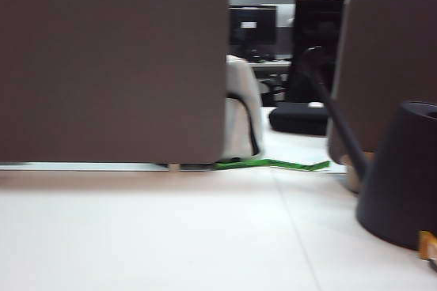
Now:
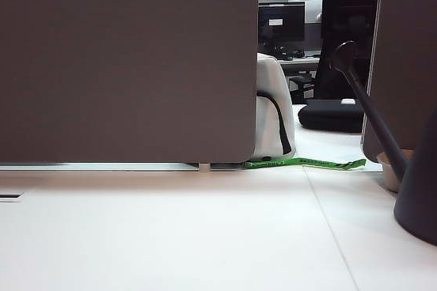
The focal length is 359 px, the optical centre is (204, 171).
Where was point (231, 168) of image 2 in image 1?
[200, 169]
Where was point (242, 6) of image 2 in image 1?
[212, 8]
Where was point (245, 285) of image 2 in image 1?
[211, 286]
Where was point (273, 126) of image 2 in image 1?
[242, 127]
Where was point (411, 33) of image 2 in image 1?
[374, 40]
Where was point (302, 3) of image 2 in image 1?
[274, 7]
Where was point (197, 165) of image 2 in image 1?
[166, 166]
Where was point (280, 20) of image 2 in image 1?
[253, 23]
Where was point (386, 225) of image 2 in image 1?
[348, 225]
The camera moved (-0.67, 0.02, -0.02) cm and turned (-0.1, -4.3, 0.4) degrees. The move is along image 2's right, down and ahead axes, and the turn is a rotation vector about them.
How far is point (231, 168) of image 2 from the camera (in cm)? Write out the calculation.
In image 1: (200, 169)
Lens distortion: small
Without the rotation = (200, 169) rotated by (0.1, 4.3, -0.4) degrees = (227, 168)
Parallax in x = 227 - 231 = -4 px, too small to triangulate
Estimated depth: about 73.9 cm
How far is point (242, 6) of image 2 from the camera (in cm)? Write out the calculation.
In image 1: (212, 8)
Lens distortion: small
Without the rotation = (212, 8) rotated by (0.1, 4.3, -0.4) degrees = (238, 6)
Parallax in x = 238 - 242 = -4 px, too small to triangulate
Estimated depth: about 60.3 cm
